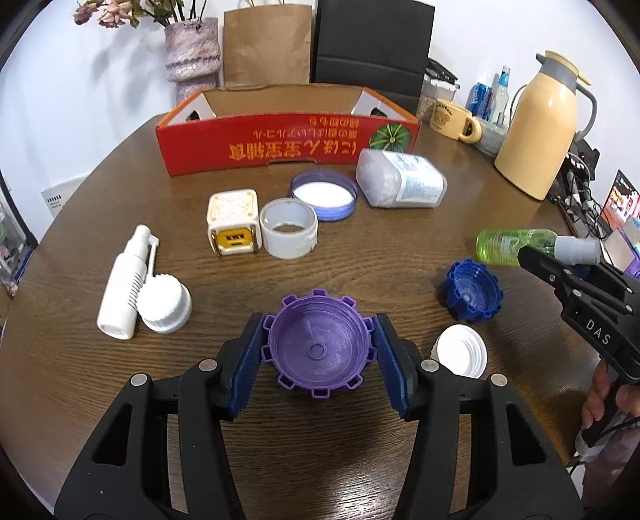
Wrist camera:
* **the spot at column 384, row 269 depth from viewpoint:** 192 mm
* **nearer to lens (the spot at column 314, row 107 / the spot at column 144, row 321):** the spot at column 144, row 321
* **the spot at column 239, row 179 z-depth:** 262 mm
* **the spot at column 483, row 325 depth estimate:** 160 mm
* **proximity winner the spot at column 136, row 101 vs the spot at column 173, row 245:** the spot at column 173, row 245
